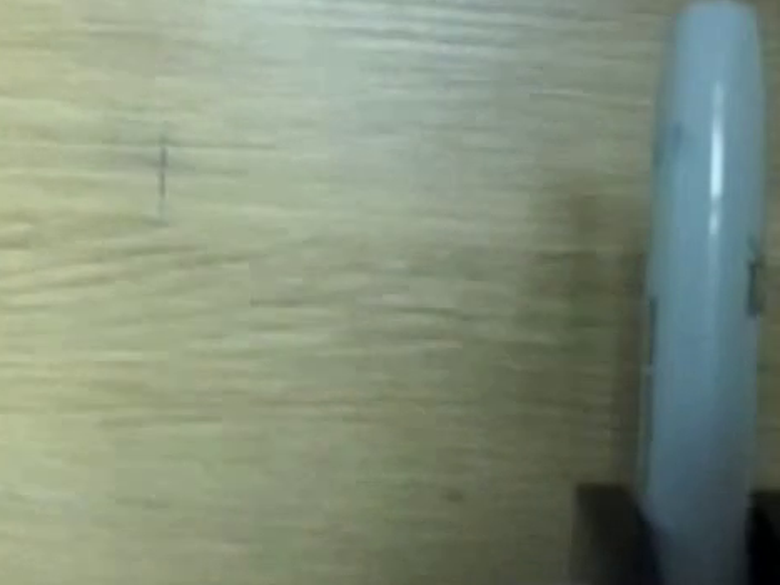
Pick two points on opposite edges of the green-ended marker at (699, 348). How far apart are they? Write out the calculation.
True size ≈ 1.4 cm
Endpoints: (646, 347), (756, 351)
Apparent size = sqrt((756 - 646)^2 + (351 - 347)^2) = 110 px
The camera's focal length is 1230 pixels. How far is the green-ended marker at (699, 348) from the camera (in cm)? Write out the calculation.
Depth = focal length * true size / apparent size = 1230 * 1.4 / 110 = 15.7 cm
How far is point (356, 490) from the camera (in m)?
0.29
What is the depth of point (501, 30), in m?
0.26
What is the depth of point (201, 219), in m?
0.28
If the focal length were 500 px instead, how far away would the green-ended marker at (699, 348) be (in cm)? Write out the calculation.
Depth = focal length * true size / apparent size = 500 * 1.4 / 110 = 6.4 cm
